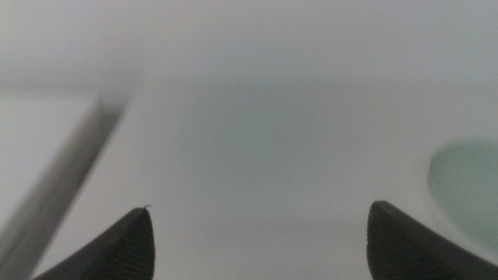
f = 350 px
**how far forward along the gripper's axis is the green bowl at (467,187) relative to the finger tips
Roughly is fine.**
It's 10 inches.

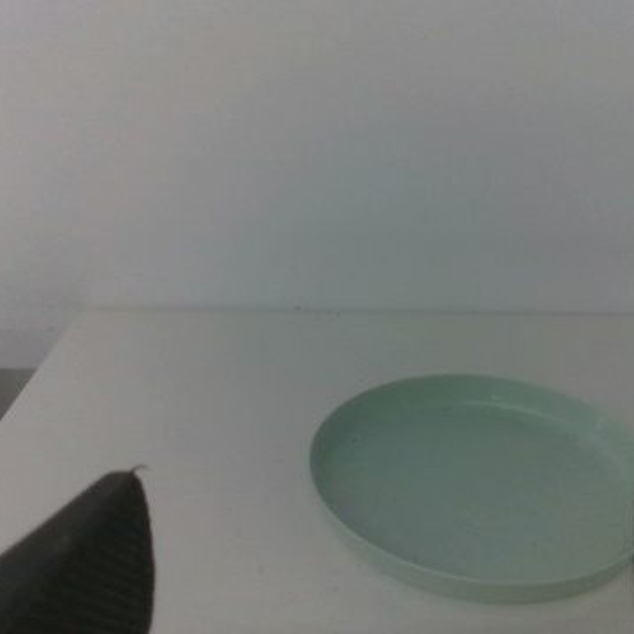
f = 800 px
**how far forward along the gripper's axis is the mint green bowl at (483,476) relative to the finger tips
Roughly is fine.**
It's 11 inches.

